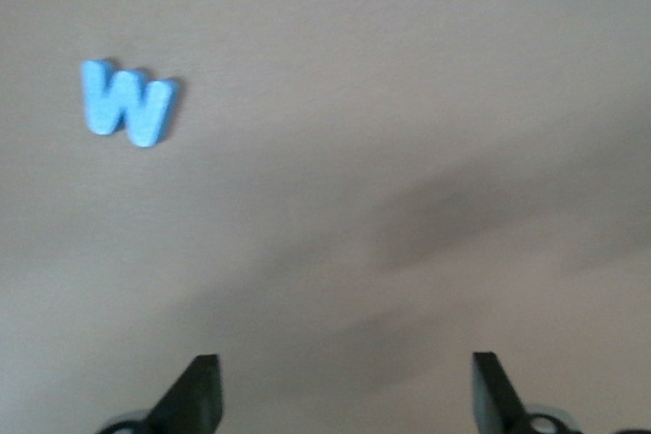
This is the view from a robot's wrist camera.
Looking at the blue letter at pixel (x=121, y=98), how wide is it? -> around 0.037 m
